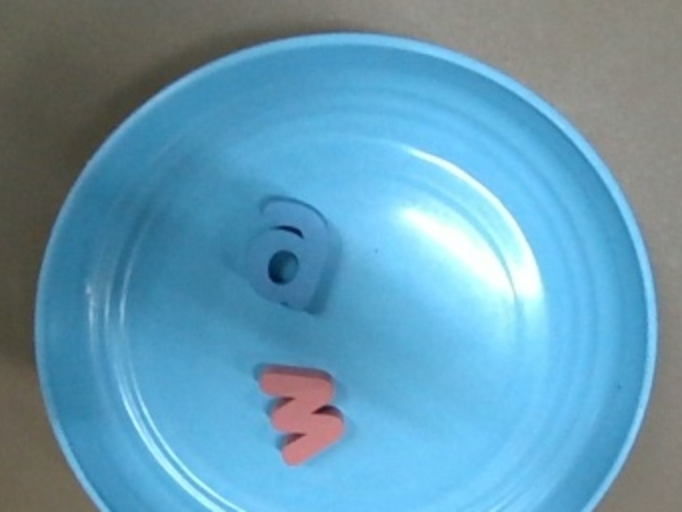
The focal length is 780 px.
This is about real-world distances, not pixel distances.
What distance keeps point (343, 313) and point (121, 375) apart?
0.076 meters

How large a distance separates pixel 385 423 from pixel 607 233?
0.325 feet

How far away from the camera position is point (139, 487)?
263 millimetres

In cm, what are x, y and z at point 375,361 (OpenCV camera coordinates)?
(1.2, 3.6, 26.5)

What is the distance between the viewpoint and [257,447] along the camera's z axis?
0.269m

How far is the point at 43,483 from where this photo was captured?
279 millimetres

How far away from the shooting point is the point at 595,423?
0.256 metres

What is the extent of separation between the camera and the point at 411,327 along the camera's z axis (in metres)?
0.262

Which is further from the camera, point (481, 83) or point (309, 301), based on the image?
point (309, 301)

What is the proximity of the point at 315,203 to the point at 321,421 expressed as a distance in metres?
0.074

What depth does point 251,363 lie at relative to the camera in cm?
26.5

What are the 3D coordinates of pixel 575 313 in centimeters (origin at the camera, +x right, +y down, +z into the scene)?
(7.9, 1.9, 25.6)

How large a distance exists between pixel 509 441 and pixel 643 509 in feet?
0.214

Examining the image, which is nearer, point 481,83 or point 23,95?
point 481,83

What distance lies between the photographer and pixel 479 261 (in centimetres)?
25.8

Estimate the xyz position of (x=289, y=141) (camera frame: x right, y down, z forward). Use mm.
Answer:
(-16, -35, 250)

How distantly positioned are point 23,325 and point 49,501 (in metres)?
0.066

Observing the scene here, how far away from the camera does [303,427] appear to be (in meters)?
0.263

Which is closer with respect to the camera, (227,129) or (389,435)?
(227,129)

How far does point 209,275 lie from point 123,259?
2.7 centimetres

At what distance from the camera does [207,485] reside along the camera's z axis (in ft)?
0.885
